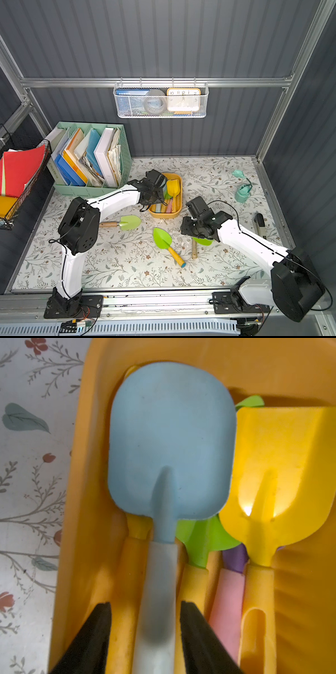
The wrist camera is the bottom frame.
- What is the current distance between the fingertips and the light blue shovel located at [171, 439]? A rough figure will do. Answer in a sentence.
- The gap between the jaw tips and the light blue shovel located at [171, 439] is about 89mm.
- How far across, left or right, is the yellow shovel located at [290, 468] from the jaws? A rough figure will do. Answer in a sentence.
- The lateral shift required before the jaws line up with the yellow shovel located at [290, 468] is 98mm to the right.
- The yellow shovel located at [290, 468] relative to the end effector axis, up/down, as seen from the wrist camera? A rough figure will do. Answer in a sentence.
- To line the gripper up with the yellow shovel located at [290, 468] in its own frame, it must move 52mm up.
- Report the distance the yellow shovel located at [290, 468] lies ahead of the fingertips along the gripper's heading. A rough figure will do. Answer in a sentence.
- In the gripper's forward direction, the gap from the tips to the yellow shovel located at [290, 468] measures 58mm.
